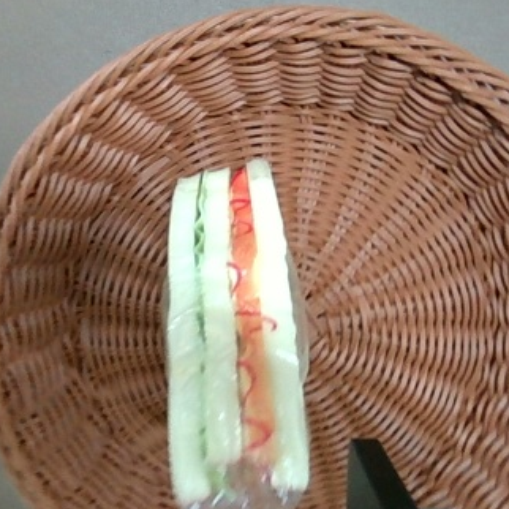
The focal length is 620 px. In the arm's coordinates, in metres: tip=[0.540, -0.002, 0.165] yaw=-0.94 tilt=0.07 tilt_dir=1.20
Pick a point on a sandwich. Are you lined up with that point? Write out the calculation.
Sandwich: pixel (236, 332)
Going straight down, the gripper lands at: (191, 372)
Gap right in the picture ≈ 0.017 m
Gap up in the picture ≈ 0.013 m
Picture right, in the arm's axes = (cos(yaw), sin(yaw)) = (cos(-0.94), sin(-0.94)) = (0.590, -0.808)
Picture up, in the arm's axes = (-sin(yaw), cos(yaw)) = (0.808, 0.590)
Move = gap right × picture right + gap up × picture up = 0.017 × (0.590, -0.808) + 0.013 × (0.808, 0.590) = (0.021, -0.006) m
Target = tip + move = (0.540, -0.002) + (0.021, -0.006) = (0.561, -0.008) m
Distance to move = √(0.021² + (-0.006)²) = 0.022 m
Lined up (within 0.02 m)? 0.022 ≥ 0.02, so no
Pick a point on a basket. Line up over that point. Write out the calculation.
Basket: pixel (467, 291)
Going straight down, the gripper lands at: (191, 372)
Gap right in the picture ≈ 0.132 m
Gap up in the picture ≈ 0.015 m
Picture right, in the arm's axes = (cos(yaw), sin(yaw)) = (cos(-0.94), sin(-0.94)) = (0.590, -0.808)
Picture up, in the arm's axes = (-sin(yaw), cos(yaw)) = (0.808, 0.590)
Move = gap right × picture right + gap up × picture up = 0.132 × (0.590, -0.808) + 0.015 × (0.808, 0.590) = (0.090, -0.098) m
Target = tip + move = (0.540, -0.002) + (0.090, -0.098) = (0.630, -0.100) m
Distance to move = √(0.090² + (-0.098)²) = 0.133 m
Lined up before moving (within 0.02 m)? 0.133 ≥ 0.02, so no
